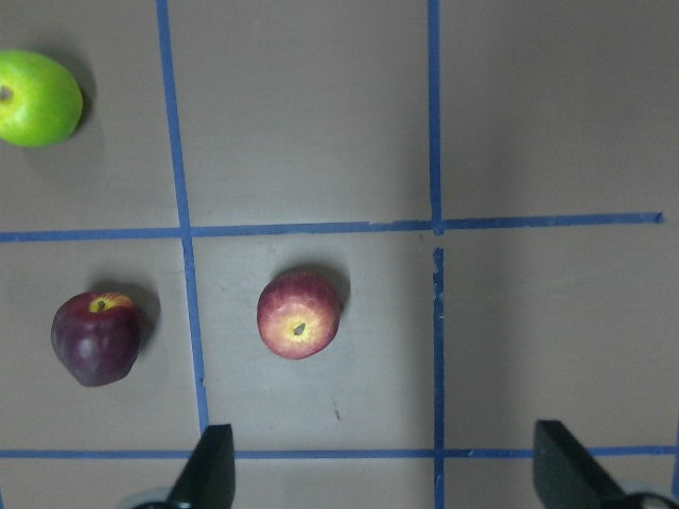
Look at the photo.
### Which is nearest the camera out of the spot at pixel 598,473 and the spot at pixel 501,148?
the spot at pixel 598,473

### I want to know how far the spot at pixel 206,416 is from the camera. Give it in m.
0.496 meters

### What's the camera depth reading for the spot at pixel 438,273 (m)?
0.460 meters

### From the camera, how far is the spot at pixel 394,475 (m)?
0.500 meters

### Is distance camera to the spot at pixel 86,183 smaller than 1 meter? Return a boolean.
true

